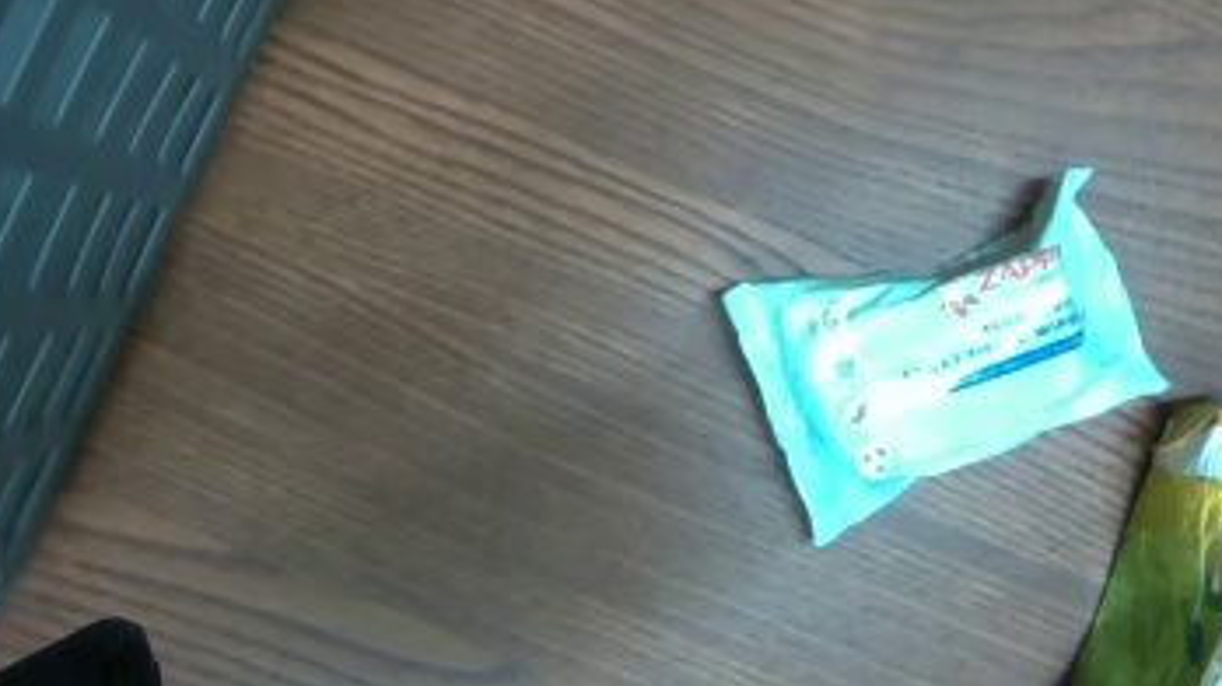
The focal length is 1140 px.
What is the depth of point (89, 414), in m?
0.350
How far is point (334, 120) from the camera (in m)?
0.366
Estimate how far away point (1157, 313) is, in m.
0.389
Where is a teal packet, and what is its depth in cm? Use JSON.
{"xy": [919, 369], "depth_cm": 35.0}
